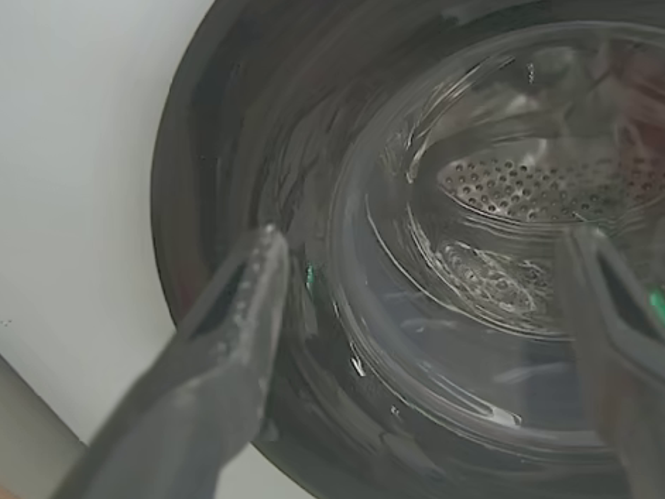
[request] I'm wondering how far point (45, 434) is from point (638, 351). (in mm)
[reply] 645 millimeters
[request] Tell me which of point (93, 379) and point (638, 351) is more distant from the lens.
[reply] Point (93, 379)
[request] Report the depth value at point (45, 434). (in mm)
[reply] 641 millimeters
